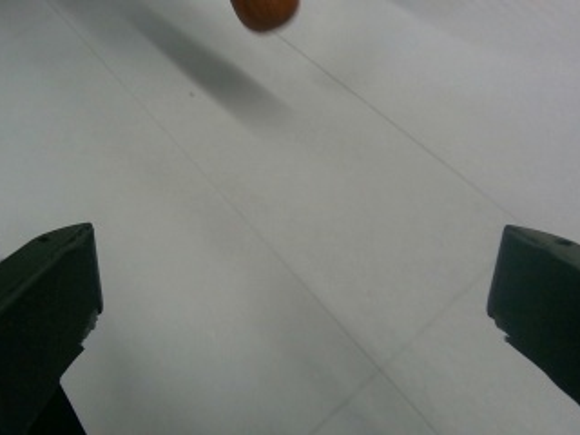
Q: Please identify which of pixel <198, 40> and pixel <267, 214> is nearest the camera.
A: pixel <267, 214>
Q: For my depth test, please say which of pixel <437, 357> and pixel <423, 198> is the farther object.
A: pixel <423, 198>
Q: Depth reading at pixel <35, 225>, in centimeters?
A: roughly 19.5 cm
Q: Estimate, in the real 3D scene, the distance from pixel <423, 198> to pixel <455, 274>. Report lengths in centimeters.
A: roughly 3.8 cm
